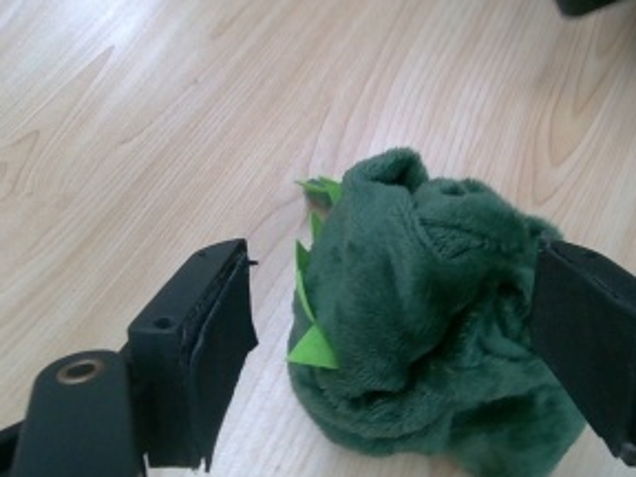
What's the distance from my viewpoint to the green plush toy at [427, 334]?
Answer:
0.142m
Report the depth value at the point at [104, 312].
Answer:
0.244m
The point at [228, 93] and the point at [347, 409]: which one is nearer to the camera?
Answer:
The point at [347, 409]
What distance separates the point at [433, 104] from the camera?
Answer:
0.280m
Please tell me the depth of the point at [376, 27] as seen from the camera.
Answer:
0.305m
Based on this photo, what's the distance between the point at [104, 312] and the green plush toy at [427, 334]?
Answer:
0.172m
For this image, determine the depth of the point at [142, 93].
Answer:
0.294m
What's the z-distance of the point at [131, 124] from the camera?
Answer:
0.286m
